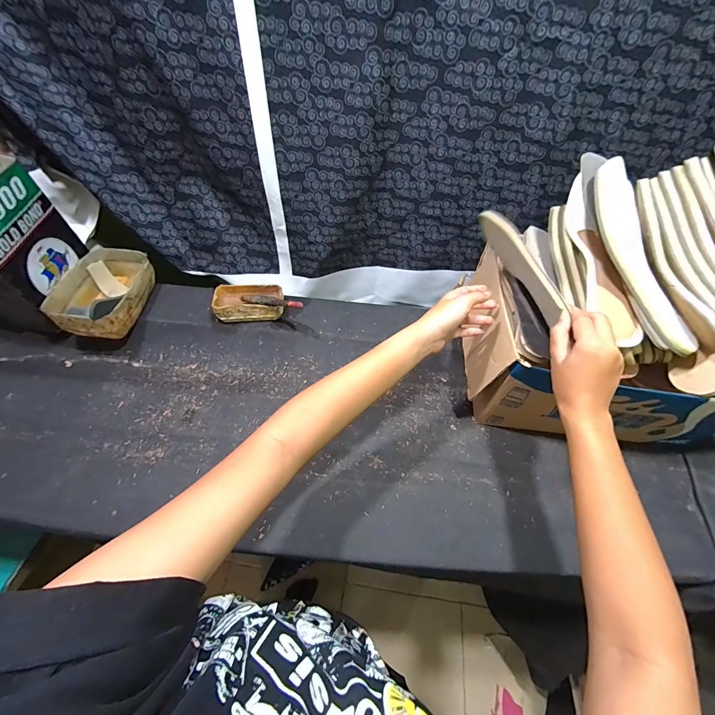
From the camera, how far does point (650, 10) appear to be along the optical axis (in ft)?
1.513

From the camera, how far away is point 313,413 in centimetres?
35.1

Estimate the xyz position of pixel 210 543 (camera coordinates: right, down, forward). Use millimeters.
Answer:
(-107, 136, 247)

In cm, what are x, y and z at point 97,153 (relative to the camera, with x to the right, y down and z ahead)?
(-49.3, -38.6, 63.8)

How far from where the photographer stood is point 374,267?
0.829 meters

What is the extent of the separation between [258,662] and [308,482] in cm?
26.8

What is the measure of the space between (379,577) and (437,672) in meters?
0.285

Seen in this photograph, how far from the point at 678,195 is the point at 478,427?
0.399 metres

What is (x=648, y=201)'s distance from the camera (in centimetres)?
43.8

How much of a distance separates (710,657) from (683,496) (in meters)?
0.347

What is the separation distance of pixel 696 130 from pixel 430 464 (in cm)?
71.5

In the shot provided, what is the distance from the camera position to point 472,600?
110.6 centimetres

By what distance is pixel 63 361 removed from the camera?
0.625m

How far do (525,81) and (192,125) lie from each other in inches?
21.92

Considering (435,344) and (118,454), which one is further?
(118,454)

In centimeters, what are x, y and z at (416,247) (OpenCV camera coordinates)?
(13.7, -25.5, 77.9)

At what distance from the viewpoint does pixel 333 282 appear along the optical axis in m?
0.822

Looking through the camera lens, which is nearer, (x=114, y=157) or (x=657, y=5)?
(x=657, y=5)

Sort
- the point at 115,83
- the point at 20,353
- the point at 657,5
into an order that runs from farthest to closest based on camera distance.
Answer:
the point at 20,353 > the point at 115,83 > the point at 657,5

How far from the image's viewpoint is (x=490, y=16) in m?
0.483

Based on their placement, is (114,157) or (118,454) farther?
(114,157)

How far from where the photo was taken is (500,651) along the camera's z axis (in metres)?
1.053

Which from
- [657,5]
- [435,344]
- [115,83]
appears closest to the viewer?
[435,344]
